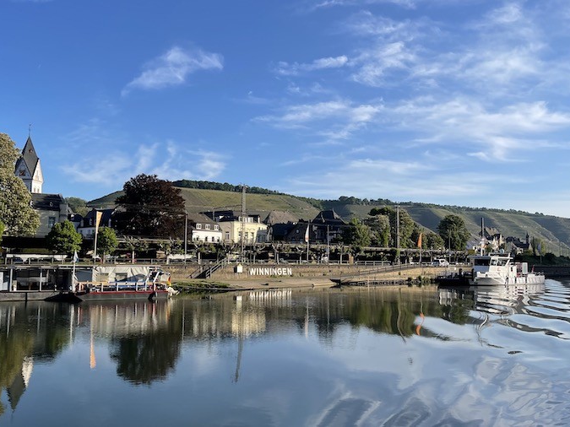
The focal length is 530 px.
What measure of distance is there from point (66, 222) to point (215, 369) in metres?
51.5

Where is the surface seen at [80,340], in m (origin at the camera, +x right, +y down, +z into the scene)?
(-12.40, 7.72, 31.54)

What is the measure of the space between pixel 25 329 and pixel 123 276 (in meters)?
23.5

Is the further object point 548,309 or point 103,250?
point 103,250

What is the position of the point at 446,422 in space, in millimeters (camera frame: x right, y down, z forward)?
(5594, 7264, 18502)

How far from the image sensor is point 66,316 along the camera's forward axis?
40.4 metres

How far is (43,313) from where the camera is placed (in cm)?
4145

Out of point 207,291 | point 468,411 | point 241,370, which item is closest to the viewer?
point 468,411

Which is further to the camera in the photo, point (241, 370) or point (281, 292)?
point (281, 292)

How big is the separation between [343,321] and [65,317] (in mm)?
21652

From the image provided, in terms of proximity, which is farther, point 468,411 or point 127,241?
point 127,241

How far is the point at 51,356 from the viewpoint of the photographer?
27.3 metres

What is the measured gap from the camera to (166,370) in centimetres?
2487

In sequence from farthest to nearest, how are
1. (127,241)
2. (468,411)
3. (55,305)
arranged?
(127,241) → (55,305) → (468,411)

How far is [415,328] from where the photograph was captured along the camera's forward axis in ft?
130

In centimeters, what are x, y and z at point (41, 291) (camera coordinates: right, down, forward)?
(-2325, 747, 4956)

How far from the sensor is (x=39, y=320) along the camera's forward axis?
38204 mm

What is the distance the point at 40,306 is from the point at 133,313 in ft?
29.3

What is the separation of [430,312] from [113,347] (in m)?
31.0

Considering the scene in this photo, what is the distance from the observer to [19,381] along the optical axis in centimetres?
2275

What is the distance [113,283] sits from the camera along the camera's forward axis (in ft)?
177

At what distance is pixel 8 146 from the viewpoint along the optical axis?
6981cm

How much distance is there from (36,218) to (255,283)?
103 ft
